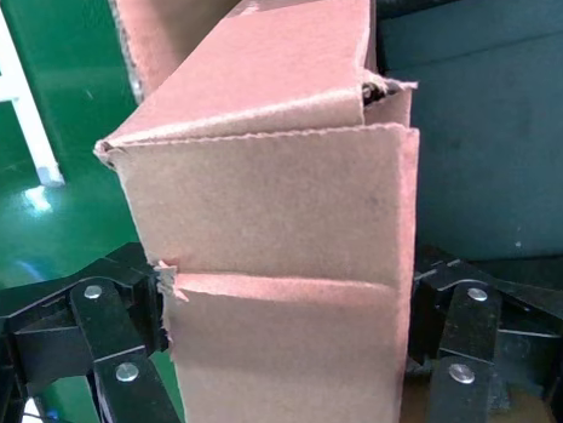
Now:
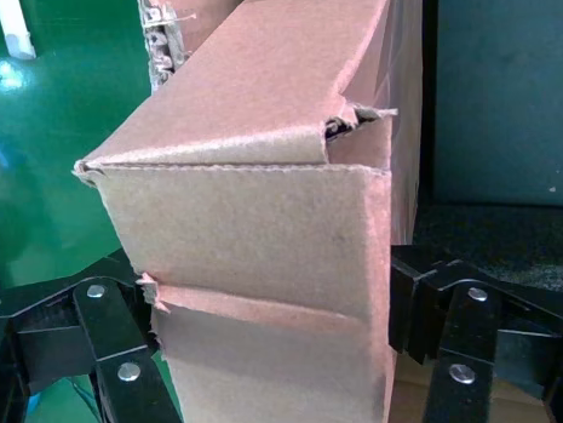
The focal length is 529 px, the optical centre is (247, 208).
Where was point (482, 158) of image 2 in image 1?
[454, 225]
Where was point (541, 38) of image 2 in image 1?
[477, 126]
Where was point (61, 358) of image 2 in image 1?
on the gripper
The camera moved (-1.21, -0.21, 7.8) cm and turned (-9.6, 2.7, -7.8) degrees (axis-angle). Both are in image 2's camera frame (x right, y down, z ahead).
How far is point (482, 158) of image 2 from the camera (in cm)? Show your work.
Same point in image 1: (454, 225)
Lens distortion: small
Corrected for the turn = (454, 225) rotated by (9.6, -2.7, 7.8) degrees = (428, 163)
Disparity in x = 428 − 482 = -54 px
Pixels from centre = 428 − 247 = 181 px
Depth = (focal length × move right − pixels from centre × move ahead) / disparity = (529 × (-1.21) − 181 × 7.8) / (-54) = (-640.09 − 1411.8) / (-54) = -2051.89 / (-54) = 38.0 cm
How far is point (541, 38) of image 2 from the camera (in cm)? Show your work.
Same point in image 1: (477, 126)
Lens distortion: small
Corrected for the turn = (477, 126) rotated by (9.6, -2.7, 7.8) degrees = (471, 66)
Disparity in x = 471 − 541 = -70 px
Pixels from centre = 471 − 247 = 224 px
Depth = (focal length × move right − pixels from centre × move ahead) / disparity = (529 × (-1.21) − 224 × 7.8) / (-70) = (-640.09 − 1747.2) / (-70) = -2387.29 / (-70) = 34.1 cm
